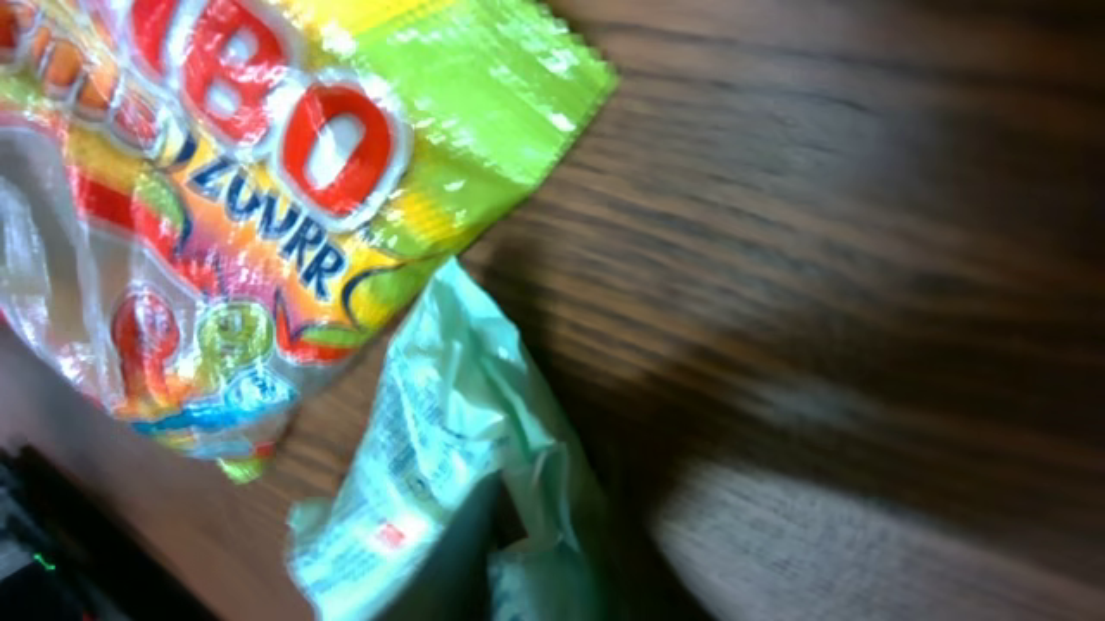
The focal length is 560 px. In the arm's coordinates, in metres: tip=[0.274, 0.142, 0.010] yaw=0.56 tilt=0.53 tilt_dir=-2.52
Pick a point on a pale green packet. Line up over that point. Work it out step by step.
Pale green packet: pixel (470, 430)
Spot straight below the gripper: (598, 447)
Error right in the picture ≈ -0.015 m
Error up in the picture ≈ 0.012 m
Picture right, in the arm's axes = (cos(yaw), sin(yaw)) = (cos(0.56), sin(0.56)) = (0.847, 0.531)
Picture up, in the arm's axes = (-sin(yaw), cos(yaw)) = (-0.531, 0.847)
Move = error right × picture right + error up × picture up = -0.015 × (0.847, 0.531) + 0.012 × (-0.531, 0.847) = (-0.019, 0.002) m
Goal = tip + move = (0.274, 0.142) + (-0.019, 0.002) = (0.255, 0.144) m
Length of the move = √((-0.019)² + 0.002²) = 0.019 m
Lined up before moving (within 0.02 m)? 0.019 < 0.02, so yes
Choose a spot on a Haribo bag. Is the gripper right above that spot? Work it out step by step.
Haribo bag: pixel (266, 152)
Spot straight below the gripper: (598, 447)
Error right in the picture ≈ -0.055 m
Error up in the picture ≈ 0.055 m
Picture right, in the arm's axes = (cos(yaw), sin(yaw)) = (cos(0.56), sin(0.56)) = (0.847, 0.531)
Picture up, in the arm's axes = (-sin(yaw), cos(yaw)) = (-0.531, 0.847)
Move = error right × picture right + error up × picture up = -0.055 × (0.847, 0.531) + 0.055 × (-0.531, 0.847) = (-0.076, 0.017) m
Goal = tip + move = (0.274, 0.142) + (-0.076, 0.017) = (0.198, 0.159) m
Length of the move = √((-0.076)² + 0.017²) = 0.078 m
Lined up (within 0.02 m)? 0.078 ≥ 0.02, so no
